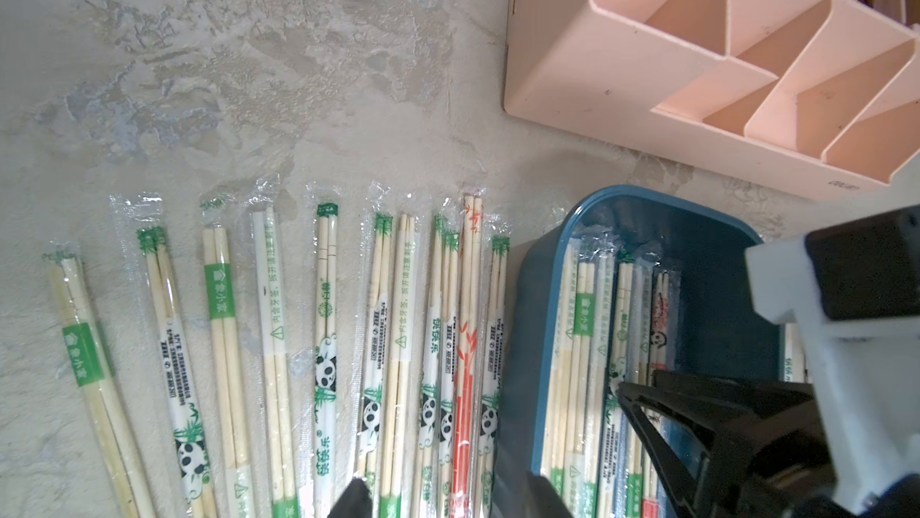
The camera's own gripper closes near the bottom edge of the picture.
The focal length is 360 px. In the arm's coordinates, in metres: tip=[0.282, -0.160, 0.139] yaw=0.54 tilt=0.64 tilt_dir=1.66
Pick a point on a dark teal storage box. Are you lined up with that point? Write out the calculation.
Dark teal storage box: at (730, 345)
Where the gripper would land if it went straight down: (390, 409)
Offset right in the image ≈ 0.216 m
Offset up in the image ≈ 0.032 m
Image right, in the arm's axes = (cos(yaw), sin(yaw)) = (cos(0.54), sin(0.54)) = (0.858, 0.514)
Image up, in the arm's axes = (-sin(yaw), cos(yaw)) = (-0.514, 0.858)
Move = offset right × image right + offset up × image up = 0.216 × (0.858, 0.514) + 0.032 × (-0.514, 0.858) = (0.169, 0.138) m
Goal = tip + move = (0.282, -0.160) + (0.169, 0.138) = (0.451, -0.022) m
Distance to move = √(0.169² + 0.138²) = 0.218 m
Lined up (within 0.02 m)? 0.218 ≥ 0.02, so no
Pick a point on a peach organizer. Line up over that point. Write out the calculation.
Peach organizer: at (773, 85)
Where the gripper would land if it went straight down: (390, 409)
Offset right in the image ≈ 0.226 m
Offset up in the image ≈ 0.184 m
Image right, in the arm's axes = (cos(yaw), sin(yaw)) = (cos(0.54), sin(0.54)) = (0.858, 0.514)
Image up, in the arm's axes = (-sin(yaw), cos(yaw)) = (-0.514, 0.858)
Move = offset right × image right + offset up × image up = 0.226 × (0.858, 0.514) + 0.184 × (-0.514, 0.858) = (0.099, 0.274) m
Goal = tip + move = (0.282, -0.160) + (0.099, 0.274) = (0.381, 0.114) m
Distance to move = √(0.099² + 0.274²) = 0.291 m
Lined up before moving (within 0.02 m)? 0.291 ≥ 0.02, so no
